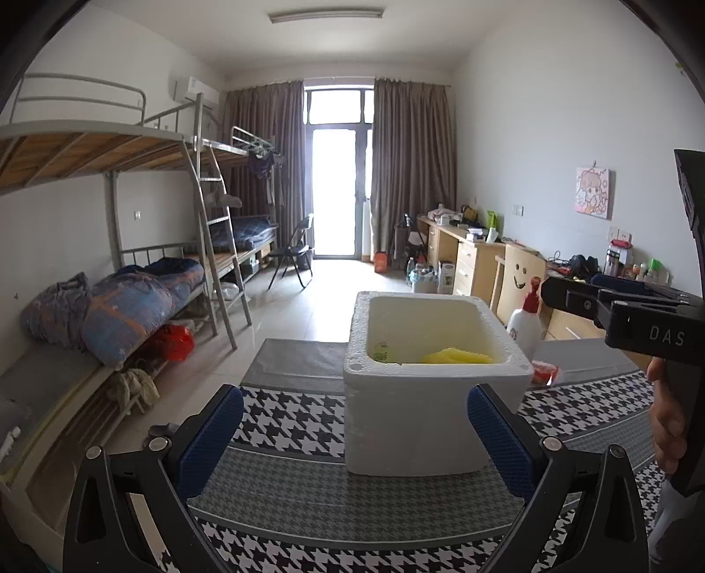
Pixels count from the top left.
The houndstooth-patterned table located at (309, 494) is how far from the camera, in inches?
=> 9.5in
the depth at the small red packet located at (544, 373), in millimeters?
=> 389mm
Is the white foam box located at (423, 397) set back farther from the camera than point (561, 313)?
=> no
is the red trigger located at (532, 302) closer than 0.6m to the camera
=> yes
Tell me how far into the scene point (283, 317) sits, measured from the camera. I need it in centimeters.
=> 222.6cm
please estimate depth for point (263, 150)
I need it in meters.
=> 2.431m
